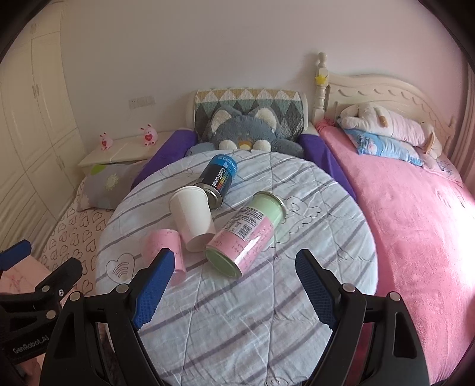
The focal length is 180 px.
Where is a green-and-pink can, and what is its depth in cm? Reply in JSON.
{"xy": [245, 235], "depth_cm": 23.7}
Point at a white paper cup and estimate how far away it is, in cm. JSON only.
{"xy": [193, 218], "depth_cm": 27.3}
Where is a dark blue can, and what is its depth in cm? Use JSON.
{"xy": [218, 180], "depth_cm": 34.0}
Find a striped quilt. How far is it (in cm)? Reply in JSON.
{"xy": [237, 312], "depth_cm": 21.5}
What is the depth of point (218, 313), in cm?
21.6
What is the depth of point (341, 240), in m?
0.283
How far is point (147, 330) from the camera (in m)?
0.190
